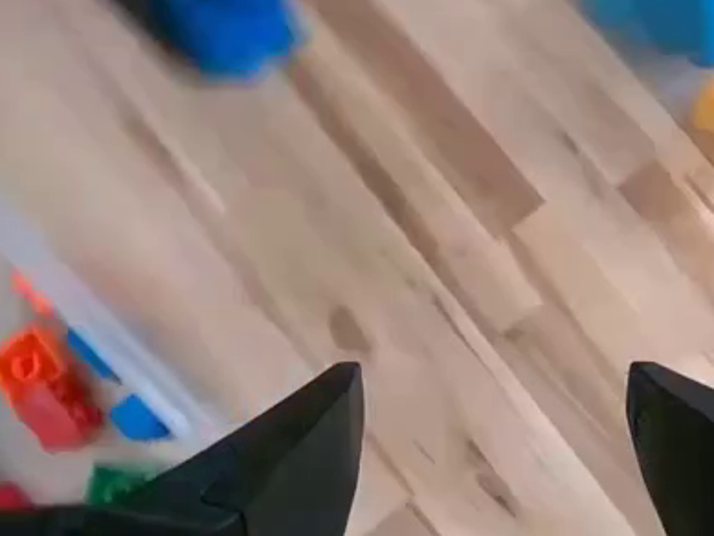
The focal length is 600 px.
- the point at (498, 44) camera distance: 40.8 centimetres
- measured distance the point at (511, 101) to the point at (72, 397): 32.0 centimetres
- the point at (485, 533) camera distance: 33.4 centimetres
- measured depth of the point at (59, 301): 38.3 centimetres
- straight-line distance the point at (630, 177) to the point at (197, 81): 29.5 centimetres
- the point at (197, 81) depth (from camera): 41.4 centimetres
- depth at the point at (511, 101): 39.7 centimetres
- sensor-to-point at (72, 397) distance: 34.4 centimetres
